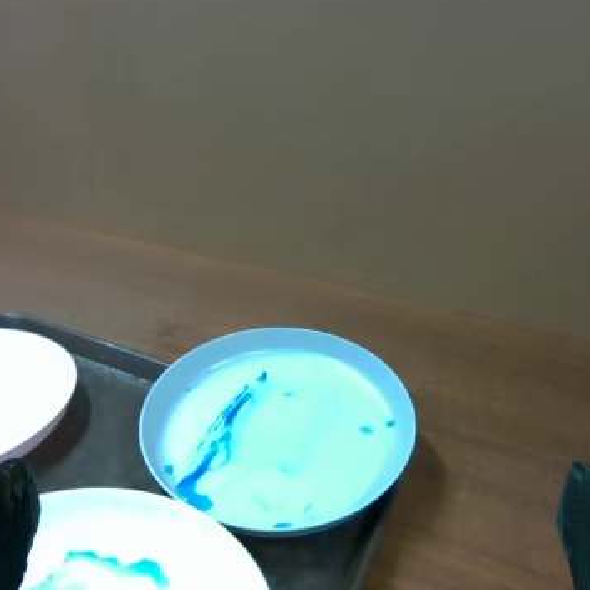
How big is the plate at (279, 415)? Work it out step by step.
Actual size ≈ 18.0 cm
Edge pixels: (139, 431), (415, 431)
Size in pixels = 415 − 139 = 276 px
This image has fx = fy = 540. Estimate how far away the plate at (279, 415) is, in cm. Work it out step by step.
Distance from the camera = focal length × actual size ÷ size in pixels = 540 × 18.0 ÷ 276 = 35.2 cm
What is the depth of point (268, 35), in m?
0.58
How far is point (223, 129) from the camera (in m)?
0.64
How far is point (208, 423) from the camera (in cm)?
37.9
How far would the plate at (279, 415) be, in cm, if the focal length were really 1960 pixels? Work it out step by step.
Distance from the camera = focal length × actual size ÷ size in pixels = 1960 × 18.0 ÷ 276 = 127.8 cm
